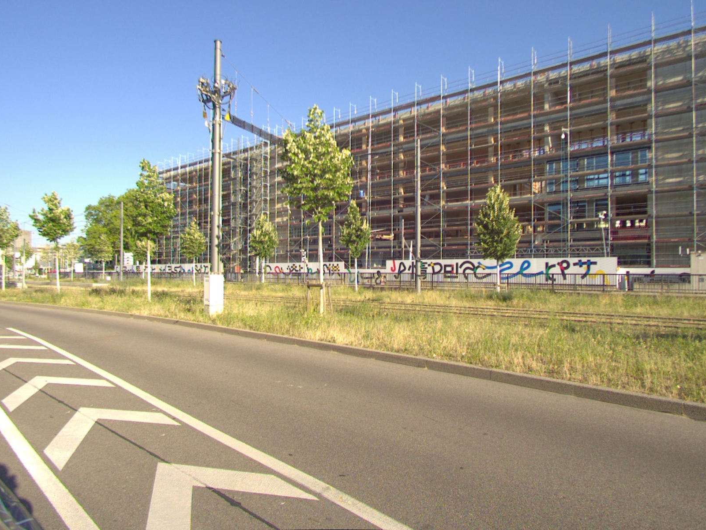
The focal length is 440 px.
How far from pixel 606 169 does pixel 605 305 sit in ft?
74.1

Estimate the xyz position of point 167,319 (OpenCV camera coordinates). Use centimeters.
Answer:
(-525, 151, 1224)

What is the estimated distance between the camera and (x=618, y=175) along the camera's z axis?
39.7 metres

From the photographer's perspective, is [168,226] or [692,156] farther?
[692,156]

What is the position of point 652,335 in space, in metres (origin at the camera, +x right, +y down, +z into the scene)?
(7.23, 1.66, 10.92)

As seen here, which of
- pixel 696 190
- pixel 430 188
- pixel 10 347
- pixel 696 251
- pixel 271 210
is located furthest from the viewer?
pixel 271 210

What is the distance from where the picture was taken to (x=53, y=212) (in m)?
24.0

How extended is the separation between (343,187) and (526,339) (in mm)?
6125

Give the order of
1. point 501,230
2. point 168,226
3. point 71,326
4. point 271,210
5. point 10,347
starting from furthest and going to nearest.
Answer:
point 271,210 > point 501,230 > point 168,226 > point 71,326 > point 10,347

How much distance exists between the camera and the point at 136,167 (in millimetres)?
18679

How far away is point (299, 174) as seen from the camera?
1196 cm

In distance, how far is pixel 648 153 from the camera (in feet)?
125

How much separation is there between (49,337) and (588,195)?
4229cm

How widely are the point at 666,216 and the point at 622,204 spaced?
8172 mm

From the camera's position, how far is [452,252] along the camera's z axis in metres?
47.6

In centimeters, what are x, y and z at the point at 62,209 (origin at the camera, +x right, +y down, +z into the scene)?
(-1664, -311, 2464)

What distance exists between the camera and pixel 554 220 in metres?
43.6

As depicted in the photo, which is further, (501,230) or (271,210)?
(271,210)

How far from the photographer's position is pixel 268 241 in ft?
120

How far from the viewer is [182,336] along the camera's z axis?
9881 mm

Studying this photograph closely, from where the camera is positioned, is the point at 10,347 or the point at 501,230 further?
the point at 501,230

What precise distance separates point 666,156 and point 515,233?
22349 millimetres

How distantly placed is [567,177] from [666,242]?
920cm
